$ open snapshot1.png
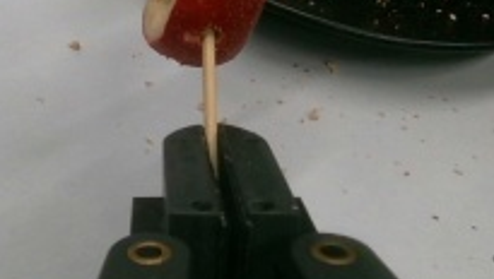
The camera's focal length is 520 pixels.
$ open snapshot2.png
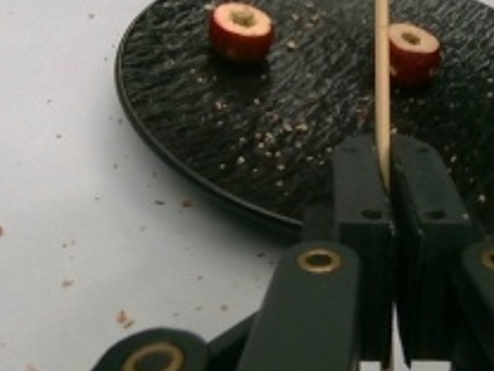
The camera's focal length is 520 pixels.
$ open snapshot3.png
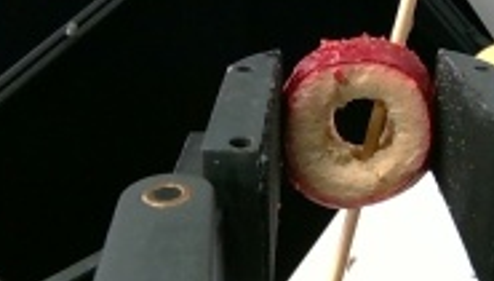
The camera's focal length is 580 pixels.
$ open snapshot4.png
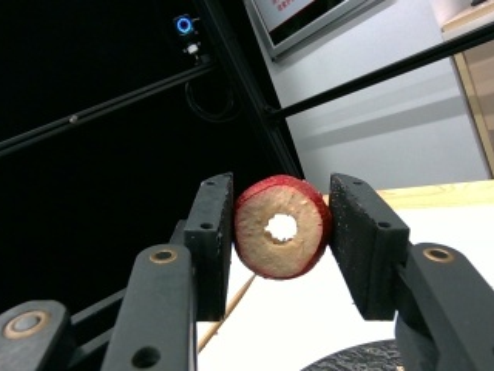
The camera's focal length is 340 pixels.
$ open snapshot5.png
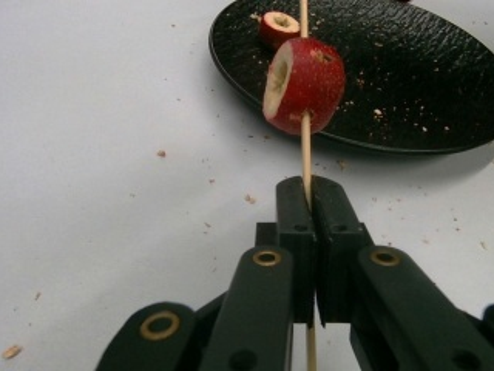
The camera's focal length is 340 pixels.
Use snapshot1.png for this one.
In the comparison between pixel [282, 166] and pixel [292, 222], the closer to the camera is pixel [292, 222].
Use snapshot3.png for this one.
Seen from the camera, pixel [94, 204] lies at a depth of 124.3 cm.
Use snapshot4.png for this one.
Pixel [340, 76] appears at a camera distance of 148.8 cm.
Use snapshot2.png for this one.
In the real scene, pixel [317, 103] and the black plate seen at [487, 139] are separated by 7.4 cm, point to point.
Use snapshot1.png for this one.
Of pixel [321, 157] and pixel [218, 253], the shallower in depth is pixel [218, 253].
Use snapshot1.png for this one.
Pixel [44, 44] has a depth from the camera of 18.4 cm.
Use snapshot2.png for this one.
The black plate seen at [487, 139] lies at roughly 20.3 cm from the camera.
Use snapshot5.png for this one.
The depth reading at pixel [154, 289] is 13.5 cm.
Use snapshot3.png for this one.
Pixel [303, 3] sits 145.1 cm from the camera.
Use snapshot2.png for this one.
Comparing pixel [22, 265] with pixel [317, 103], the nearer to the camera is pixel [22, 265].
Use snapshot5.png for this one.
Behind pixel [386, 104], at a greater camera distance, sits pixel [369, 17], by 7.0 cm.
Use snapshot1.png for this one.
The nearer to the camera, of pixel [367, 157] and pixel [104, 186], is pixel [104, 186].
